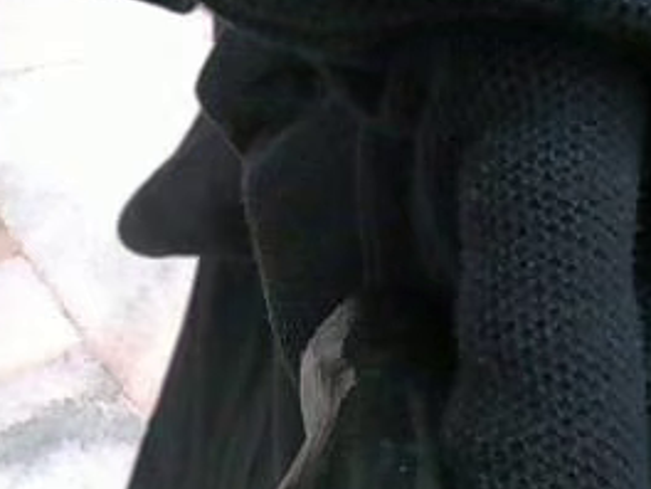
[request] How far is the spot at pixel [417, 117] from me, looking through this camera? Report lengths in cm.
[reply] about 7.0 cm
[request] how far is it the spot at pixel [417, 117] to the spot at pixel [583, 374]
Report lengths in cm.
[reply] about 2.2 cm
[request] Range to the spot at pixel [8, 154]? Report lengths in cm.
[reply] about 110.6 cm
